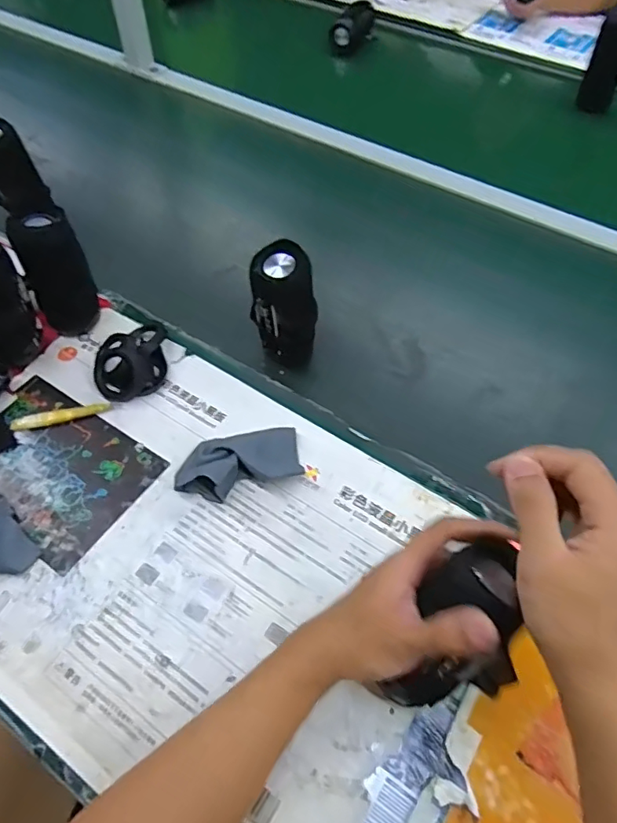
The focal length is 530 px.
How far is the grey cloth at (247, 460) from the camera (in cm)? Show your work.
Endpoints: (173, 482), (298, 455)
Actual span ~ 13.0 cm
Apparent span = sqrt((298 - 173)**2 + (482 - 455)**2) = 128 px
Distance = focal length * actual span / apparent span = 530 * 13.0 / 128 = 53.8 cm
